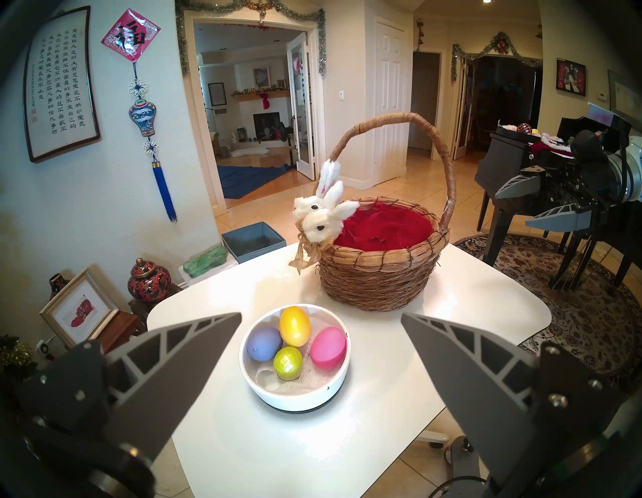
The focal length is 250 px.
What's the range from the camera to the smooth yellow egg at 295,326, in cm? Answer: 30
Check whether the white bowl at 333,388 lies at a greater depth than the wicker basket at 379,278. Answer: No.
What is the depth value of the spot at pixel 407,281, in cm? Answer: 36
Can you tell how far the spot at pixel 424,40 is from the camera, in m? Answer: 3.52
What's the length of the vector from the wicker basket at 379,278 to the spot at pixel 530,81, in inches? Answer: 212
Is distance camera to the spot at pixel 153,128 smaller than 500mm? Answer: No.
